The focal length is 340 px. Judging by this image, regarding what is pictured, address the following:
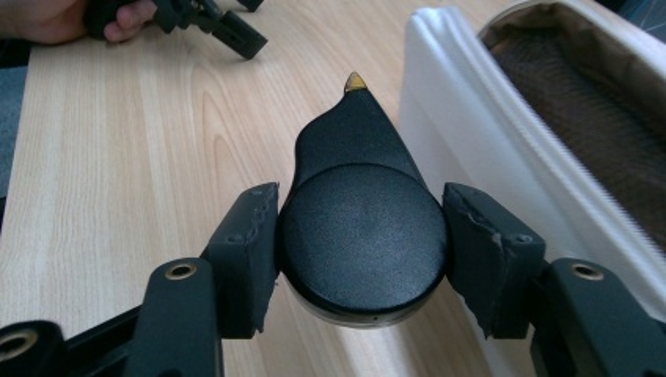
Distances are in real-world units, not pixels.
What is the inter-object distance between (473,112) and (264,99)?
7.00 inches

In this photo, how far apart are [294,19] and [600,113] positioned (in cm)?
28.1

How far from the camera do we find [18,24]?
255 mm

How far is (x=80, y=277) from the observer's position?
0.579ft

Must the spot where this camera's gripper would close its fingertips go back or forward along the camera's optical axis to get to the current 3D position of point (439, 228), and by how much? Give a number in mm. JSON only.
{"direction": "back", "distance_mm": 29}

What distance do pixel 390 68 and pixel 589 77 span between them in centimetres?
16.9

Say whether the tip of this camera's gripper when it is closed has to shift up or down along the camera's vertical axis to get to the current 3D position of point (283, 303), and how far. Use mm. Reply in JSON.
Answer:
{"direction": "down", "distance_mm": 51}

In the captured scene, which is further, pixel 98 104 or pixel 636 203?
pixel 98 104

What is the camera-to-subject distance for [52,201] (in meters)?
0.202

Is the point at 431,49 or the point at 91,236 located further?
the point at 91,236

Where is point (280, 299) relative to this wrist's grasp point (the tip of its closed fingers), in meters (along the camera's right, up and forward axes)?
(-0.035, -0.049, 0.064)

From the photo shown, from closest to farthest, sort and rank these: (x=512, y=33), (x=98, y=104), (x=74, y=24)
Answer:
1. (x=512, y=33)
2. (x=98, y=104)
3. (x=74, y=24)

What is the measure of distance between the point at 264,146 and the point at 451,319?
158 mm

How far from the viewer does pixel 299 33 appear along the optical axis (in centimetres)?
32.5

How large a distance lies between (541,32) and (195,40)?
0.273 m

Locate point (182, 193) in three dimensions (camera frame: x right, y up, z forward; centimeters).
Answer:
(-9.2, -0.3, 21.1)

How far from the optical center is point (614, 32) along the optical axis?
0.139 metres

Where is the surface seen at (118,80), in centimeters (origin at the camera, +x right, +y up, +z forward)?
(-16.9, 8.6, 26.9)

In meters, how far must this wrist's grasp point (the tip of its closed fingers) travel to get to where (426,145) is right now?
0.082

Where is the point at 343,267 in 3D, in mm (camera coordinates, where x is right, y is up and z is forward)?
(3, -18, 78)

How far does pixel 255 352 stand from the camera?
161 millimetres

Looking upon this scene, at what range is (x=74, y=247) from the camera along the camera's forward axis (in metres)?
0.186

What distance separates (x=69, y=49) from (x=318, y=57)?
0.694 feet

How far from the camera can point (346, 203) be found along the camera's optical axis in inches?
3.43

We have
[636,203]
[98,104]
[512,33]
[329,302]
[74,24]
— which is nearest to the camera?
[329,302]

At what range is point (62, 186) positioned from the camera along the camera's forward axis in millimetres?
208

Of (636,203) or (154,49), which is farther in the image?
(154,49)
